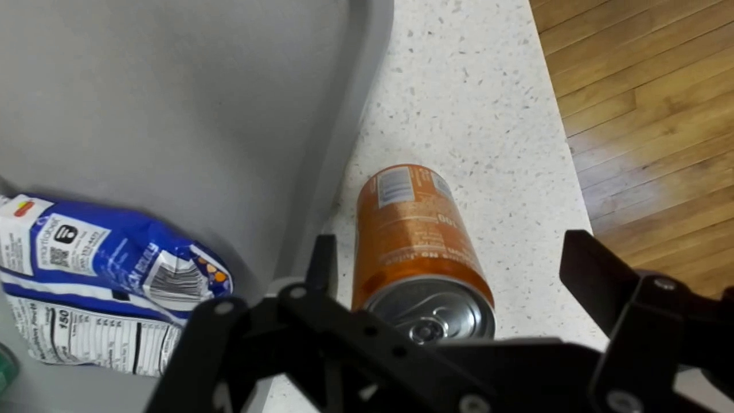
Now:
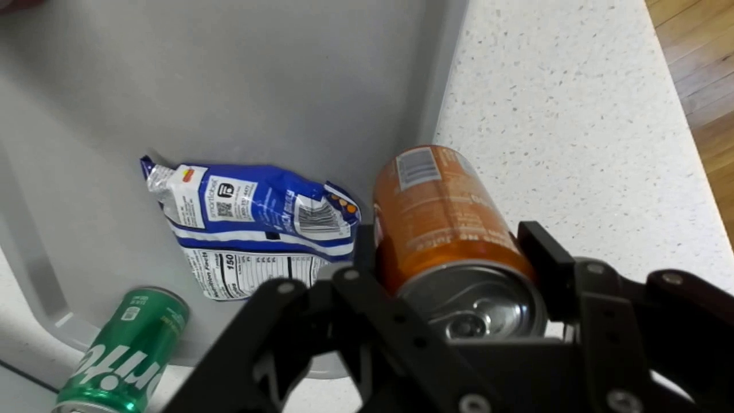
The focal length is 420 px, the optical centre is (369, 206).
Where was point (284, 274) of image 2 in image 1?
[130, 341]
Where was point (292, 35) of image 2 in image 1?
[178, 71]
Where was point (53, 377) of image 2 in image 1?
out of view
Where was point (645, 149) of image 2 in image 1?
[550, 255]
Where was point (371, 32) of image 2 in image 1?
[269, 84]
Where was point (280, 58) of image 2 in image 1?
[160, 92]
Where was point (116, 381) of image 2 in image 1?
out of view
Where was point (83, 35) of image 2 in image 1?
out of view
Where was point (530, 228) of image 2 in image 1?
on the gripper
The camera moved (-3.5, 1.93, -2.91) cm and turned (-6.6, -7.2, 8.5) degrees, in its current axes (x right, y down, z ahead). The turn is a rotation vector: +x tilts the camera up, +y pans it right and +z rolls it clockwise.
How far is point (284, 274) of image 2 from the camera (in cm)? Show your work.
Same point in image 1: (130, 341)
Lens distortion: small
With the camera's turn undone = (130, 341) rotated by (6.6, 7.2, -8.5) degrees = (218, 310)
Parallax in x = 218 − 284 = -66 px
Pixels from centre = 218 − 369 = -151 px
Depth = (focal length × move right − pixels from centre × move ahead) ÷ parallax = (420 × (-3.5) − (-151) × (-2.91)) ÷ (-66) = (-1470 − 439.41) ÷ (-66) = -1909.41 ÷ (-66) = 28.9 cm
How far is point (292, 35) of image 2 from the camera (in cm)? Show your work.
Same point in image 1: (178, 71)
Lens distortion: small
With the camera's turn undone = (178, 71) rotated by (6.6, 7.2, -8.5) degrees = (211, 50)
Parallax in x = 211 − 292 = -81 px
Pixels from centre = 211 − 369 = -158 px
Depth = (focal length × move right − pixels from centre × move ahead) ÷ parallax = (420 × (-3.5) − (-158) × (-2.91)) ÷ (-81) = (-1470 − 459.78) ÷ (-81) = -1929.78 ÷ (-81) = 23.8 cm
